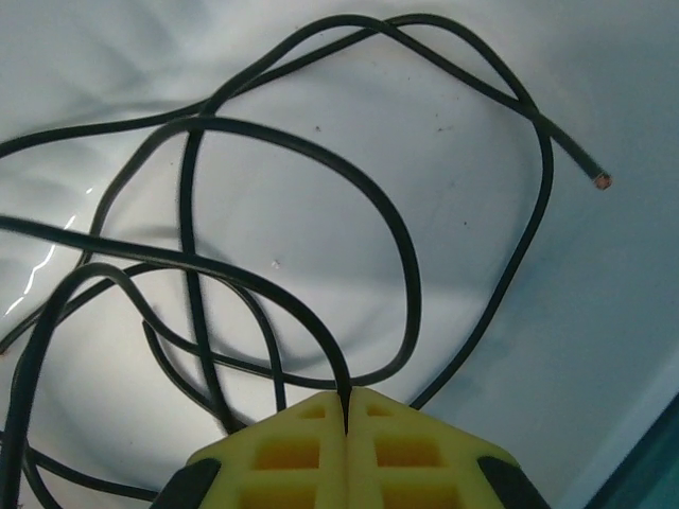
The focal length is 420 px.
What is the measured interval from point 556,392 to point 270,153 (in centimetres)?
12.4

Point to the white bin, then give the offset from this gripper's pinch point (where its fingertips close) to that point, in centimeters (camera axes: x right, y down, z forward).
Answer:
(553,318), offset (6.7, -1.5, 4.0)

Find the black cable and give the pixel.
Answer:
(550, 175)

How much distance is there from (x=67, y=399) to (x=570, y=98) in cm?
19.1

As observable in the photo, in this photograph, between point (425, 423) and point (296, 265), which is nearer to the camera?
point (425, 423)

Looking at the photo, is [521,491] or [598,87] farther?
[598,87]

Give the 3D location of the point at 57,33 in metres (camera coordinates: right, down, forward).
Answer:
(-0.072, -0.057, 0.104)

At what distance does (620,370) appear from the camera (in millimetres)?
134

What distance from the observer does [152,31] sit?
123 mm

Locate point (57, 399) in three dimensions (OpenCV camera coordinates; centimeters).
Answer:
(-9.7, 4.8, 14.0)

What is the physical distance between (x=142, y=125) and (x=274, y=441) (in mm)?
111

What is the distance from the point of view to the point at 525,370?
0.134m

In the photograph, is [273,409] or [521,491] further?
[273,409]

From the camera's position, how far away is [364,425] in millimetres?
73

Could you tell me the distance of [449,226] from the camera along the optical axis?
0.137 m

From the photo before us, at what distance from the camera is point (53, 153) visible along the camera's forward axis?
0.122 m

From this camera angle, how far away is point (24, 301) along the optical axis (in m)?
0.133

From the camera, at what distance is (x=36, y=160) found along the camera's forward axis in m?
0.120

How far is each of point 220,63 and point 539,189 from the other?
0.113 meters
